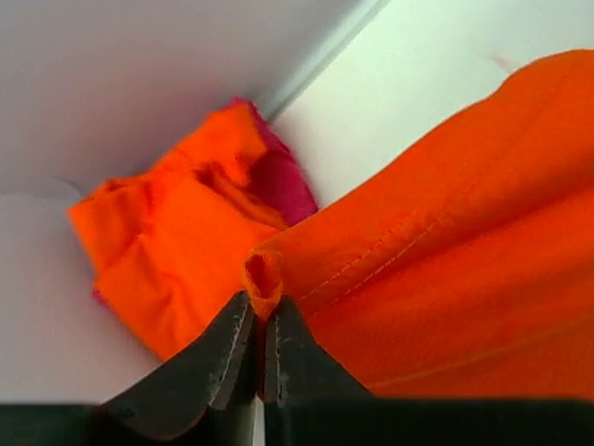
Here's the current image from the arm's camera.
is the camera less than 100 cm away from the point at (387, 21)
Yep.
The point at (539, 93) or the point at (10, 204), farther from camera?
point at (10, 204)
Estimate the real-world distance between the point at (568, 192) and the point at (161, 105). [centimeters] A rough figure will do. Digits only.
48
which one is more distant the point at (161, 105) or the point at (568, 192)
point at (161, 105)
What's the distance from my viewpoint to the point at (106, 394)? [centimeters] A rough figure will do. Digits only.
51
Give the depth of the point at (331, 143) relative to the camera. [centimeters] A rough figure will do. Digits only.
62
